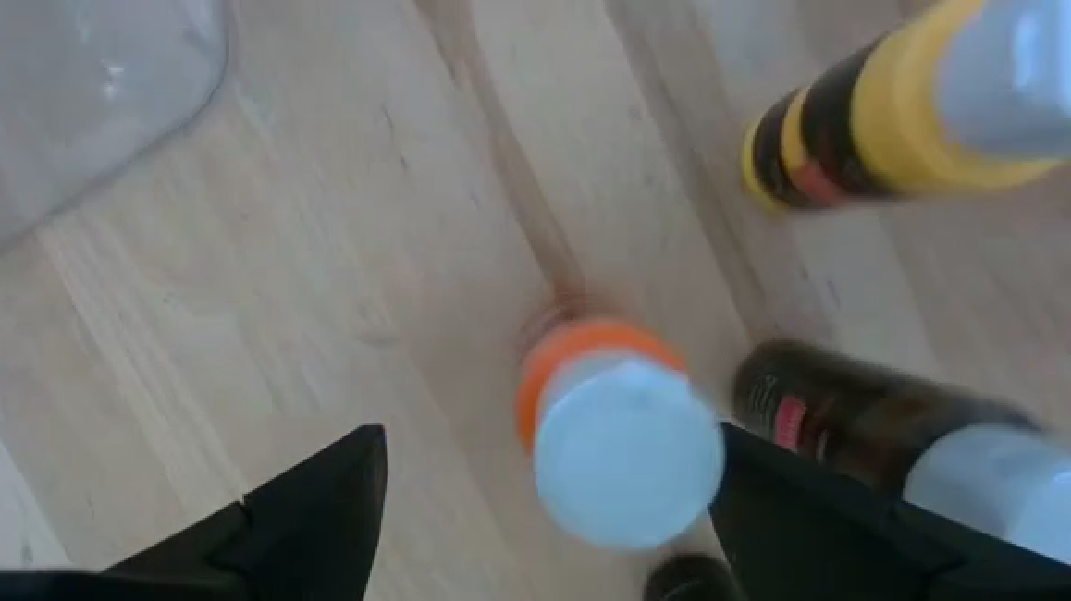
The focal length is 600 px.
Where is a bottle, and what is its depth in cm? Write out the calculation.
Pixel: (620, 431)
Opposite edges: (529, 453), (701, 401)
Apparent size = √((701 - 529)² + (453 - 401)²) = 180 px
Actual size ≈ 2.6 cm
Distance from the camera = focal length · actual size / apparent size = 600 · 2.6 / 180 = 8.7 cm
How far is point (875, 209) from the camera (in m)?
0.172
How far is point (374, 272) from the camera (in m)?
0.182
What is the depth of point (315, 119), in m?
0.176
